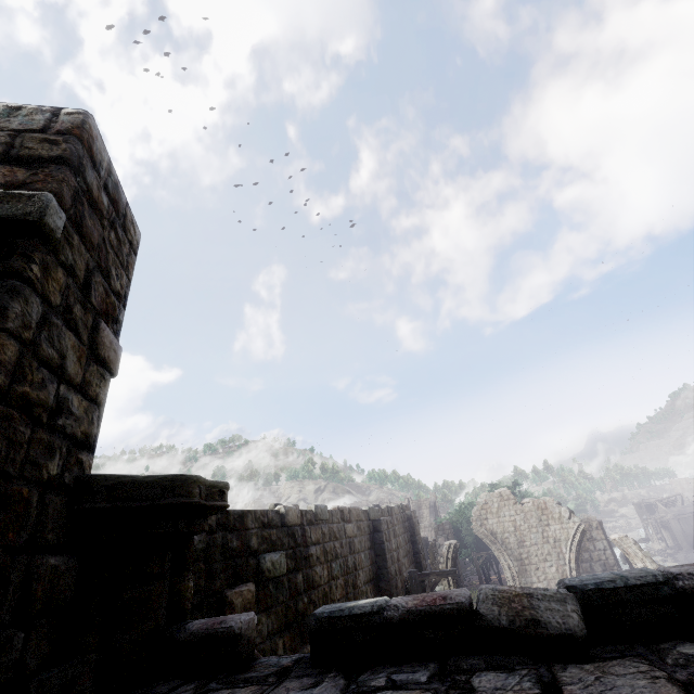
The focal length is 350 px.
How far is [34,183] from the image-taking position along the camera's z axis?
7.44 feet

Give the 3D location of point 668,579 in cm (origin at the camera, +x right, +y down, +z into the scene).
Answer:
(179, 129, 193)

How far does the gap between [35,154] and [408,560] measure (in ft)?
56.2

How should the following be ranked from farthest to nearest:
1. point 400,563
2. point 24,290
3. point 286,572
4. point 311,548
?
1. point 400,563
2. point 311,548
3. point 286,572
4. point 24,290

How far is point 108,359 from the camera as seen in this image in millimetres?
2906

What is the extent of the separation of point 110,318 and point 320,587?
297 inches

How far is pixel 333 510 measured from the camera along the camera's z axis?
9516 mm

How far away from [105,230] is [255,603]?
19.7 feet

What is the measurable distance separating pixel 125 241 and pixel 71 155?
96cm

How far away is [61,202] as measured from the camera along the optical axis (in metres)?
2.31

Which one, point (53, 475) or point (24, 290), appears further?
point (53, 475)

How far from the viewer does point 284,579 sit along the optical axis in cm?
668

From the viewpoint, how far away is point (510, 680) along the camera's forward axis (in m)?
1.66

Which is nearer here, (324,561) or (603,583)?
(603,583)

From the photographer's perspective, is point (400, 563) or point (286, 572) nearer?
point (286, 572)

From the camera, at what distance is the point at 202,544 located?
482 centimetres

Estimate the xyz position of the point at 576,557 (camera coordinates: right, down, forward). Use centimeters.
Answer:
(1149, 1057, 1739)

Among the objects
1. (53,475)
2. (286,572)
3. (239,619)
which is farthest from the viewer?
(286,572)

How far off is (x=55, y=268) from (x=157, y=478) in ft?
5.58

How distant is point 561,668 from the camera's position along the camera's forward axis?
66.9 inches

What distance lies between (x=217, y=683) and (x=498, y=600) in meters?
1.86

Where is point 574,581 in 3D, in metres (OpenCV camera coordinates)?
(1.40, 1.45, 2.14)

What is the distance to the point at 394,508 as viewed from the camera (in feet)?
49.6
